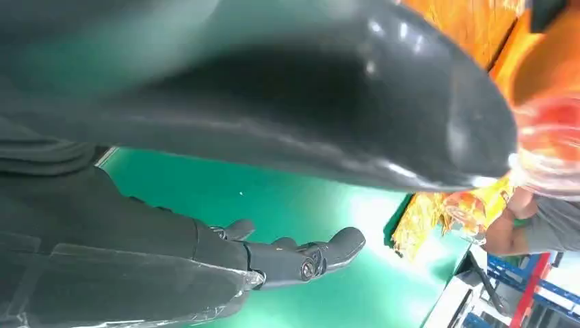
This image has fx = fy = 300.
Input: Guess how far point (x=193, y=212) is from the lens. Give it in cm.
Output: Approximately 21.2 centimeters.
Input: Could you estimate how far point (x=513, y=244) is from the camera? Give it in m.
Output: Approximately 0.823 meters.
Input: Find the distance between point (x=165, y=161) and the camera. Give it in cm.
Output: Approximately 18.8 centimeters.
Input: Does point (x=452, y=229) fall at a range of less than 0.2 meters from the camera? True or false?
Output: False.
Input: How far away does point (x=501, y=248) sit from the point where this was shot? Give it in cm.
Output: Approximately 83.9 centimeters.
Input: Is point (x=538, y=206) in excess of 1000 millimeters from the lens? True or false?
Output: False.
